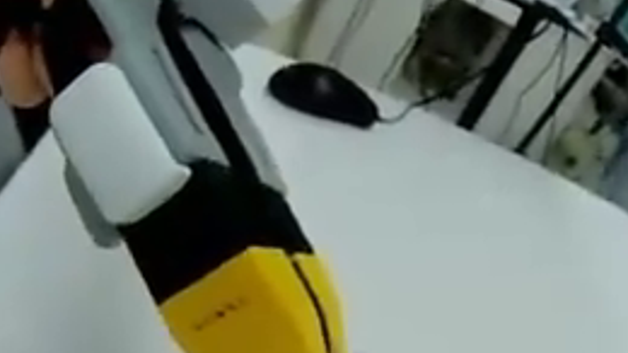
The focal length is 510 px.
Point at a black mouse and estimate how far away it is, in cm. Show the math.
Location: (310, 88)
Endpoints: (273, 75), (379, 110)
Apparent span = sqrt((379 - 273)^2 + (110 - 75)^2) = 112 px
Real span: about 10.8 cm
Depth = focal length * real span / apparent span = 510 * 10.8 / 112 = 49.2 cm
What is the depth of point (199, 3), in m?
0.14
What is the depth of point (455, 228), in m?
0.43
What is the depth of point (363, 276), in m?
0.35
